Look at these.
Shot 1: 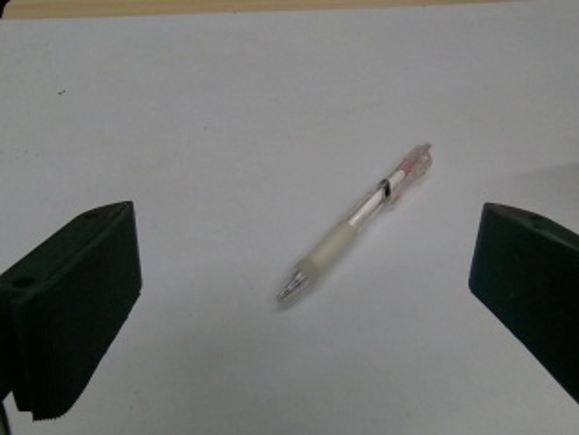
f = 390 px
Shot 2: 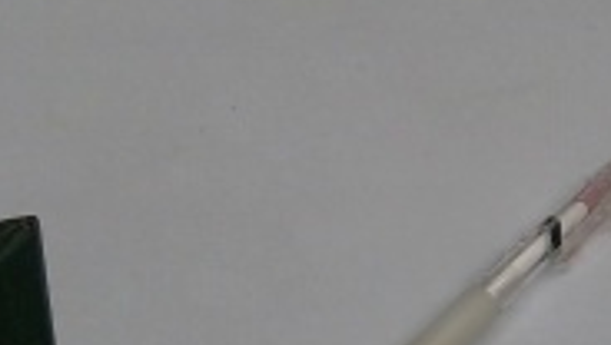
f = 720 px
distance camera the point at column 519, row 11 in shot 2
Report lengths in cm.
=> 33.8 cm
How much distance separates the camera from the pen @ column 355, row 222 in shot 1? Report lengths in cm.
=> 21.1 cm
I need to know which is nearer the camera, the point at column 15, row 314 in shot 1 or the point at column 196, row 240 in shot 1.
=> the point at column 15, row 314 in shot 1
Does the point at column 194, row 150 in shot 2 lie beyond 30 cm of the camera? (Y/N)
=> N
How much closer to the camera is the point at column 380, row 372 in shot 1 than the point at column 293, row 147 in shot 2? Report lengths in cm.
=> 8.5 cm
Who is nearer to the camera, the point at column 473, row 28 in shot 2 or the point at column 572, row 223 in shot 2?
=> the point at column 572, row 223 in shot 2
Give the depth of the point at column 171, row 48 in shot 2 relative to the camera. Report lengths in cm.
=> 28.7 cm
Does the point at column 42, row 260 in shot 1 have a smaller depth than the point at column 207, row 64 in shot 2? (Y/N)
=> Y
